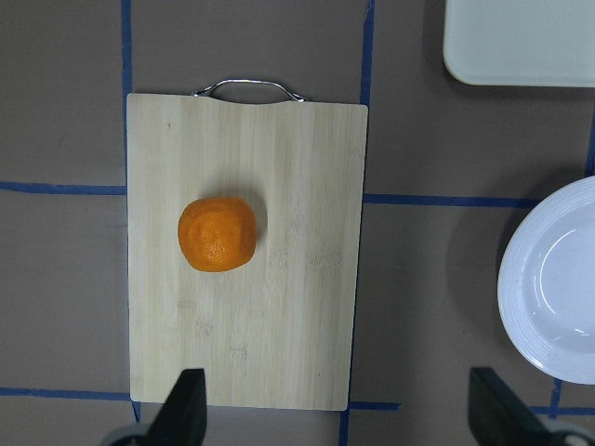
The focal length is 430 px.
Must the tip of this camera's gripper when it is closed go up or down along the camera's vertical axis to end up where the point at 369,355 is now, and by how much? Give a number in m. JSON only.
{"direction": "down", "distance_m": 0.090}

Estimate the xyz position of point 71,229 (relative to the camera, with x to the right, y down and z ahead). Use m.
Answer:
(-0.248, 0.005, 0.467)

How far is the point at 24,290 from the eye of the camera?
0.479 metres

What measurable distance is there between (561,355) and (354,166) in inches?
11.76

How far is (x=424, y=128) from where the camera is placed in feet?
1.466

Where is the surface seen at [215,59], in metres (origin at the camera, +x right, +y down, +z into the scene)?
(-0.086, -0.168, 0.438)

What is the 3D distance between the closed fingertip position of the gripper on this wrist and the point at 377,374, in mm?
357

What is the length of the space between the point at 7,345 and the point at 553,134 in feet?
2.102

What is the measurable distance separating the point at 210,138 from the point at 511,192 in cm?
32.1

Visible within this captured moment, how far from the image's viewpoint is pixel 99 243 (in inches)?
18.50

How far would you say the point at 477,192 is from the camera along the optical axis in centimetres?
45.7

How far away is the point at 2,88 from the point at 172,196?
0.208m

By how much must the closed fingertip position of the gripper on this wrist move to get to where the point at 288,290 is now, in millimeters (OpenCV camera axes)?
(-25, 13, 305)

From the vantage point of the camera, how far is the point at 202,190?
1.476 feet

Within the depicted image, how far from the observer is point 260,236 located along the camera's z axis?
457mm

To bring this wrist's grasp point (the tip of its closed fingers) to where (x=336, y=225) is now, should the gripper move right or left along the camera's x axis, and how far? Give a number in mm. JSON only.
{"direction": "right", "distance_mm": 26}

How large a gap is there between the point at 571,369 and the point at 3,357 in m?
0.630

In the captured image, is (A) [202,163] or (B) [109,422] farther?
(B) [109,422]

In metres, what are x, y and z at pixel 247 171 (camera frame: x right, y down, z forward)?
(-0.054, -0.055, 0.447)

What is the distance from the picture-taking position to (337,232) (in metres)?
0.456

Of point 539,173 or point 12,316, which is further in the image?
point 12,316

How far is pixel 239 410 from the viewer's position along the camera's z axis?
49.7cm

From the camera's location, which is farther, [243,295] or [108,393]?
[108,393]

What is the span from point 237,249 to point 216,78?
7.16 inches

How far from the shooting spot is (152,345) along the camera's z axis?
47.5 cm
